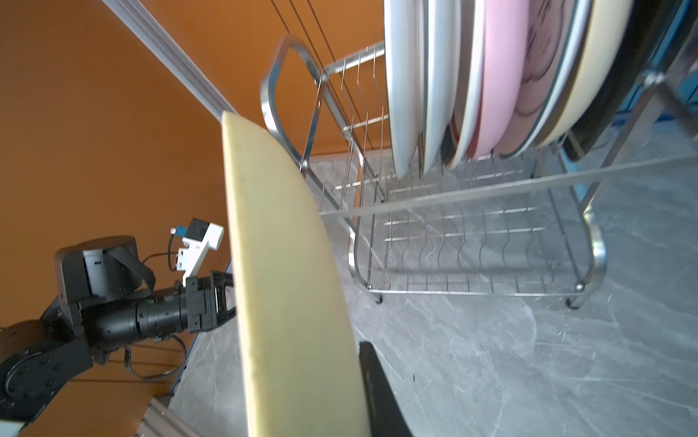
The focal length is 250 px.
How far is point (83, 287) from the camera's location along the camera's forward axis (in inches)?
10.29

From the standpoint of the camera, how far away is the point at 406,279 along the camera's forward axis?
1.709ft

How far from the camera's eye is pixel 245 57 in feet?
1.974

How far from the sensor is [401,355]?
0.462 metres

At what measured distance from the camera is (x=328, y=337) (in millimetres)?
70

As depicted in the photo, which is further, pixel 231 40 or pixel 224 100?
pixel 224 100

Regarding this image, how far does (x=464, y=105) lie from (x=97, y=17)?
0.777 m

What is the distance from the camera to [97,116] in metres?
0.520

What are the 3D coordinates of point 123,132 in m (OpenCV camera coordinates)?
(-0.527, -0.188, 0.559)

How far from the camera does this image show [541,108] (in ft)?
0.568

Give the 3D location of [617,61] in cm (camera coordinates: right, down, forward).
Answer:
(16.7, -9.2, 16.0)

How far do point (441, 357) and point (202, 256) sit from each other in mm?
411

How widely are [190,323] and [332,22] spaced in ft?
1.767

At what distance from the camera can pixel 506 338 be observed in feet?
1.361

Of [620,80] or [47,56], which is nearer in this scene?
[620,80]

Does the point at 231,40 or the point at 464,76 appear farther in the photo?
the point at 231,40

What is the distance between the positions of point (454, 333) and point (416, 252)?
0.509 ft
